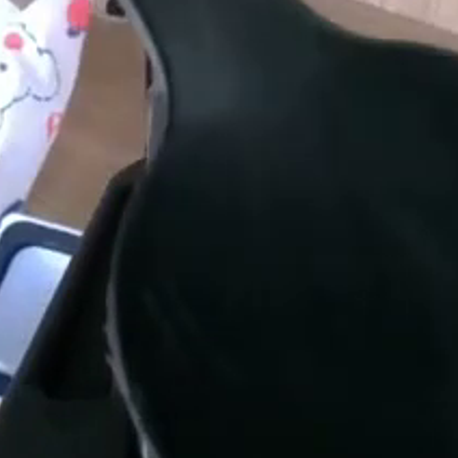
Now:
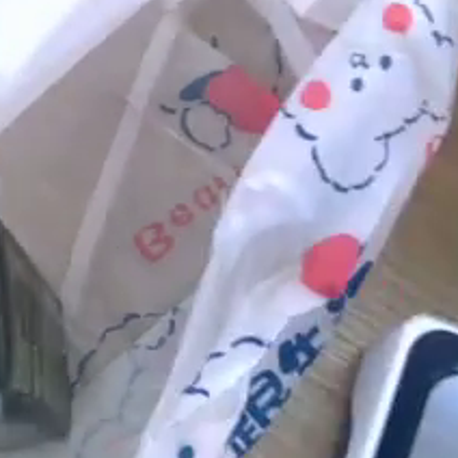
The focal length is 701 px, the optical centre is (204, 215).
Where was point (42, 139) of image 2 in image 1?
out of view
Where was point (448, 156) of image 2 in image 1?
[108, 146]
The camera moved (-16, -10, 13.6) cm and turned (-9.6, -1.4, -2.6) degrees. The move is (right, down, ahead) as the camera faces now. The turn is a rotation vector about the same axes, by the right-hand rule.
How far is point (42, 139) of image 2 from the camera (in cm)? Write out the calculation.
Same point in image 1: out of view, so can't triangulate
Depth ≈ 31.6 cm
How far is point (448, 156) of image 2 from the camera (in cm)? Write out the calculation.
Same point in image 1: (108, 146)
Lens distortion: small
With the camera's turn undone = (108, 146) rotated by (9.6, 1.4, 2.6) degrees = (129, 21)
Disparity in x = 129 - 448 = -319 px
Pixels from centre = 129 - 204 = -75 px
Depth = (focal length · move right - pixels from centre · move ahead) / disparity = (701 · (-16) - (-75) · 13.6) / (-319) = (-11216 - (-1020)) / (-319) = -10196 / (-319) = 32.0 cm
